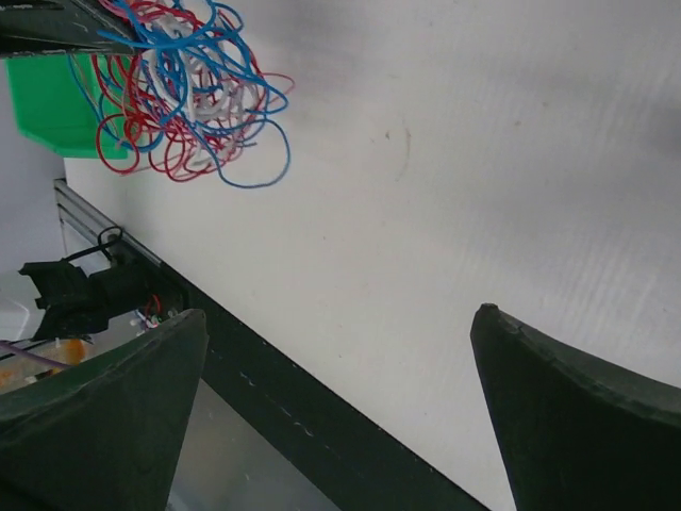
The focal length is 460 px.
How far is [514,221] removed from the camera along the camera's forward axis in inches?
10.31

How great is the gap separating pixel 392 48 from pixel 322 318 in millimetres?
221

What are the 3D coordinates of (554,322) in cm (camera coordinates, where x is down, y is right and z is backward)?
(3.8, 12.2, -26.1)

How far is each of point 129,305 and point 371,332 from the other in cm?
38.1

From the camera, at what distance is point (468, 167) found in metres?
0.27

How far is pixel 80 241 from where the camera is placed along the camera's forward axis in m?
0.77

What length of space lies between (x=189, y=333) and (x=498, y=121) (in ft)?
0.67

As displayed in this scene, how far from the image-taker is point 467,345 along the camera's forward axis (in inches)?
12.02

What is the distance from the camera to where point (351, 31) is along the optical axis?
0.982 ft

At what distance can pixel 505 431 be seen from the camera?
119mm

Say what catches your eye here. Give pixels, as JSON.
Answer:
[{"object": "cables", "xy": [184, 91]}]

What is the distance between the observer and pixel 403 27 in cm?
27.4

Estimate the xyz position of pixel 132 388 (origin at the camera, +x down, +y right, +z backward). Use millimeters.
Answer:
(27, -44, -94)

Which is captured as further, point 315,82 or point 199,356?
point 315,82

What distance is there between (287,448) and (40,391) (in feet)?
1.49

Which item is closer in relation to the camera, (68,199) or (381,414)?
(381,414)

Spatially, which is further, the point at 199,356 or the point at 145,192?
the point at 145,192

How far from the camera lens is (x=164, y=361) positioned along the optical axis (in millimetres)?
111
